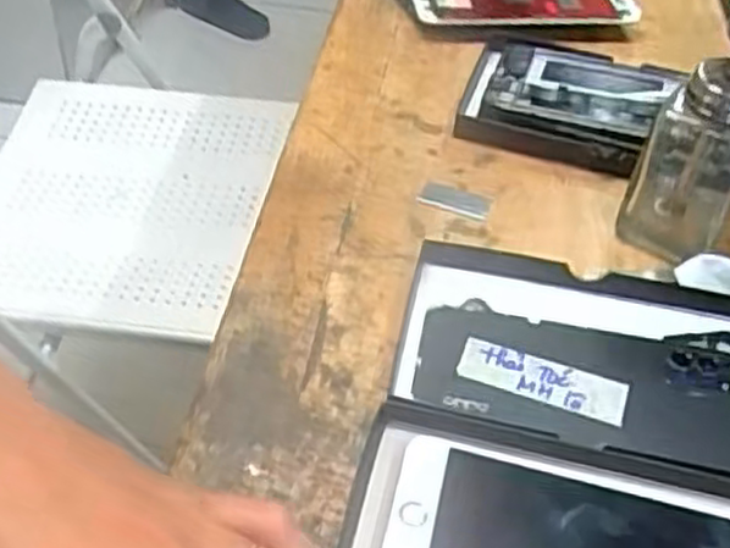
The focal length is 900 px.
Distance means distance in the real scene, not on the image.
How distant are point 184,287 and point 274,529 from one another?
56.0 centimetres

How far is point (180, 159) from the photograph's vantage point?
996 mm

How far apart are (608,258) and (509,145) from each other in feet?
0.321

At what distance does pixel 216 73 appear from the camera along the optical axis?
1870mm

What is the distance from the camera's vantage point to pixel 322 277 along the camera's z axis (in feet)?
1.490

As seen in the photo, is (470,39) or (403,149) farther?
(470,39)

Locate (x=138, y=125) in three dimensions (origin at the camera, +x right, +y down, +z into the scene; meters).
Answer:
(-0.257, -0.169, 1.015)

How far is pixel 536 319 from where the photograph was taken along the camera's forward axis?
1.461ft

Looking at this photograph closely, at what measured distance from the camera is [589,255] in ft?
1.555

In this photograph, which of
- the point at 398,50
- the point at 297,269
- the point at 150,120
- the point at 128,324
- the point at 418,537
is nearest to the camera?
the point at 418,537

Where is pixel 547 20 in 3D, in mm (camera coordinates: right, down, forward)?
(124, -173, 618)

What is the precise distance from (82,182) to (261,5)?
115.5cm

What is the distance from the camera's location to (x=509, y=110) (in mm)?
539

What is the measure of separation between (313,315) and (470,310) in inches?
3.04

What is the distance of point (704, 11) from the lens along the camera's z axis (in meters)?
0.637

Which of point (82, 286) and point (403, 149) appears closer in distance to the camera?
point (403, 149)

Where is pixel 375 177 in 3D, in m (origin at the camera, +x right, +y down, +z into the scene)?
(0.006, -0.055, 0.511)

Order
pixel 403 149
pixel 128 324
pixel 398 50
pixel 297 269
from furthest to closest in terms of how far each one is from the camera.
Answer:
pixel 128 324
pixel 398 50
pixel 403 149
pixel 297 269

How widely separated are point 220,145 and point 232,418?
2.142ft

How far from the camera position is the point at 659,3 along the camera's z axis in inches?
25.83

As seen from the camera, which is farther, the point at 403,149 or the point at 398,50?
the point at 398,50

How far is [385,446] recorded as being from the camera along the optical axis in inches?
14.93

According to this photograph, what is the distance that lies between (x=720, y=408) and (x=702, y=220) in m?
0.118
